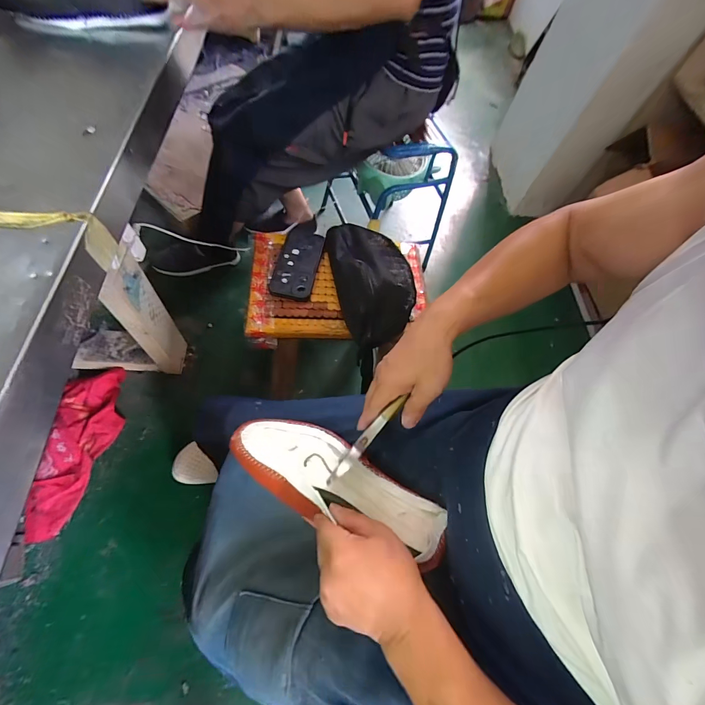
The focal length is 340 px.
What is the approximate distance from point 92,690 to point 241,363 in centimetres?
78.3

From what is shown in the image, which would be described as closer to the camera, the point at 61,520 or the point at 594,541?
the point at 594,541

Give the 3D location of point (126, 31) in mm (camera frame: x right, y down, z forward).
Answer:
(-360, -510, 538)

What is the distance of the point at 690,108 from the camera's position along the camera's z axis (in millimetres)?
1089

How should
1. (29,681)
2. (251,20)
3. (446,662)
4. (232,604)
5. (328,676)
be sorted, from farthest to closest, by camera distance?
(29,681) → (251,20) → (232,604) → (328,676) → (446,662)

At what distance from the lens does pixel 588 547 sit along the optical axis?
230 mm

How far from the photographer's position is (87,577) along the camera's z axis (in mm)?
785

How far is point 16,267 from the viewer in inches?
12.71

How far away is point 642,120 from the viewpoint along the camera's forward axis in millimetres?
1142

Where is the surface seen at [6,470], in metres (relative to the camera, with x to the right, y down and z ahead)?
(-0.274, 0.094, 0.267)

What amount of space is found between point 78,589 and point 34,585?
3.69 inches

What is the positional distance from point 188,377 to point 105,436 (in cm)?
24.8

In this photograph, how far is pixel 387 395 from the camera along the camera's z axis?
0.374m

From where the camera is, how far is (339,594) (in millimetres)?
286

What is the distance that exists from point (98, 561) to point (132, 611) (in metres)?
0.143

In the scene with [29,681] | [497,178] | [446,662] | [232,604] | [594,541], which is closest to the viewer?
[594,541]

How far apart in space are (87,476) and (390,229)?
4.702ft

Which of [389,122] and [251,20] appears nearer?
[251,20]

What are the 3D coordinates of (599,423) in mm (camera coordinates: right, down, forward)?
(187, 54, 256)

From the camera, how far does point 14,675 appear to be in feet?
2.275

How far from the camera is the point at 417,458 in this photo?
450 mm

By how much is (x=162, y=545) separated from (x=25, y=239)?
78.2 cm
